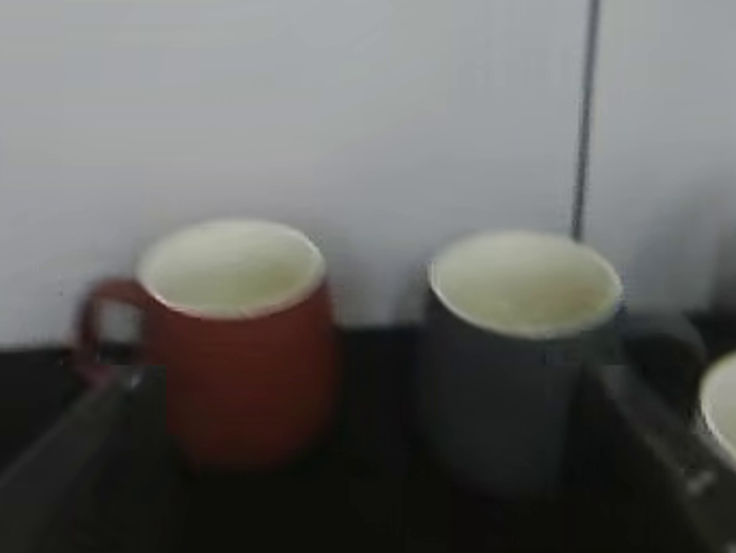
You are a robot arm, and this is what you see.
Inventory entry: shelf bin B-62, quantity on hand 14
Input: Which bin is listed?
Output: B-62
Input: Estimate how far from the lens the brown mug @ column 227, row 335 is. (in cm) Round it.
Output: 44
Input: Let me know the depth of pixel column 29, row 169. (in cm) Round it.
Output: 52
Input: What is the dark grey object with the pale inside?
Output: It is a mug with a handle.
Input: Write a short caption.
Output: Mugs with pale interiors stand on a black surface against a light wall.
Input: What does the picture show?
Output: A blurry close view shows a reddish mug and a dark grey mug side by side on a black surface, with part of another pale-rimmed item at the right edge and gripper fingers in the lower corners.
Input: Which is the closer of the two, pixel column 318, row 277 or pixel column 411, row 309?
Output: pixel column 318, row 277
